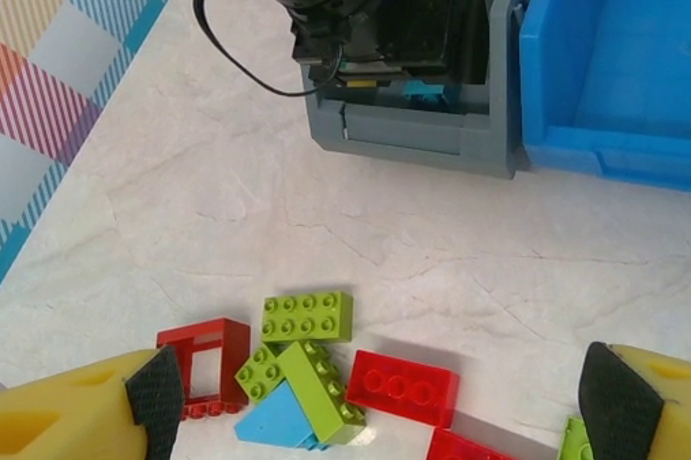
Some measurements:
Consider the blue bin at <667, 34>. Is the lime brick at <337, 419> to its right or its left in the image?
Left
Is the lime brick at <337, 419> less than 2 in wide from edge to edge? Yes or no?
Yes
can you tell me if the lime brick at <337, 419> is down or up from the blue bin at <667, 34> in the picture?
Down
